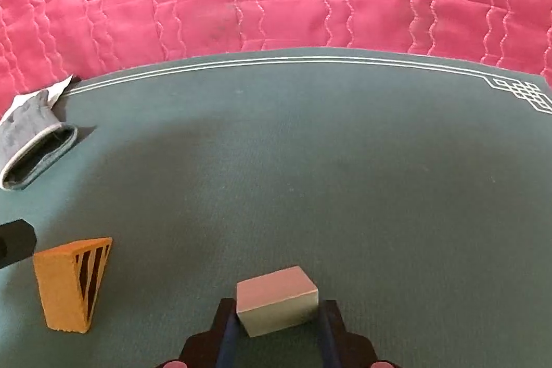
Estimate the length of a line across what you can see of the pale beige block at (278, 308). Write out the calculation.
Actual size: about 2.3 cm
Endpoints: (269, 273), (284, 328)
Apparent size = sqrt((284 - 269)^2 + (328 - 273)^2) = 57 px
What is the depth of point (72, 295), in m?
0.129
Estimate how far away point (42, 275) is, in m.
0.128
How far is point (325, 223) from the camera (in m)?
0.163
